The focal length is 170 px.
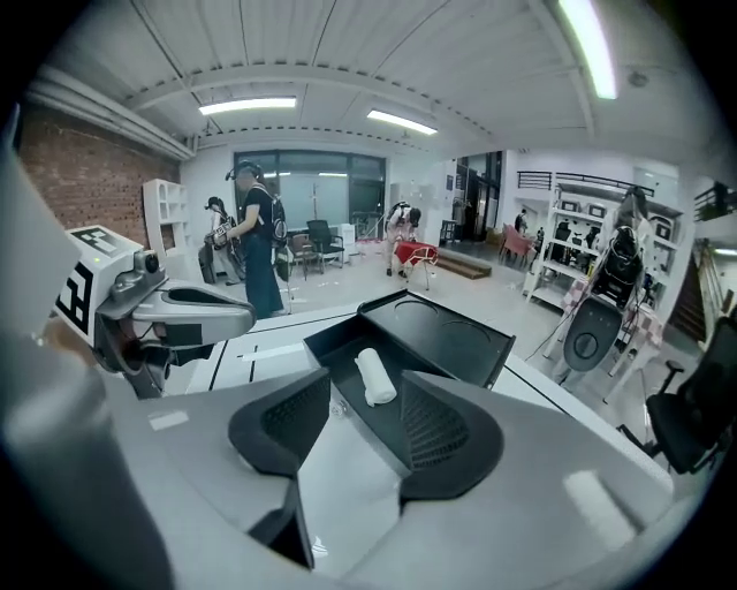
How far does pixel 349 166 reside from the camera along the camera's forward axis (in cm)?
367.3

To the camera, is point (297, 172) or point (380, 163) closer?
point (297, 172)

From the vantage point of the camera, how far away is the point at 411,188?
3765mm

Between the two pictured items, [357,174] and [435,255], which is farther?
[357,174]

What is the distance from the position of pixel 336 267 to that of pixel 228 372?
331.5cm

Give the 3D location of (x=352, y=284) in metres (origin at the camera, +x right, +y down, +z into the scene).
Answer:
(-0.237, -0.080, 2.744)

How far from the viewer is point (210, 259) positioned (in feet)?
8.665

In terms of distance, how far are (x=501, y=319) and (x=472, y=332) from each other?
2.170 meters

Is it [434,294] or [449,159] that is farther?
[449,159]

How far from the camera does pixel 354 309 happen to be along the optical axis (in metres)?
0.467

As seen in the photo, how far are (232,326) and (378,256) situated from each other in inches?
154.68

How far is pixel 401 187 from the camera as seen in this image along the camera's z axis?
3.662 metres

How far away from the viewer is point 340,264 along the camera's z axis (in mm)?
3650

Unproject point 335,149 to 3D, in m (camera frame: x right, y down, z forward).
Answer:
(-0.748, -3.250, 3.371)

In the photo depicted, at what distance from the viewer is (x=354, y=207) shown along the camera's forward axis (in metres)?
4.069

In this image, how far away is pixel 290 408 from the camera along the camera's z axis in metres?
0.071

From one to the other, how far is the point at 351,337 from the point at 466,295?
2.578m

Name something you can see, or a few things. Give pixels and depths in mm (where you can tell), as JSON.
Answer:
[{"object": "person", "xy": [255, 236]}, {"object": "roll", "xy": [375, 376]}, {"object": "box", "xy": [340, 346], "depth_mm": 311}]
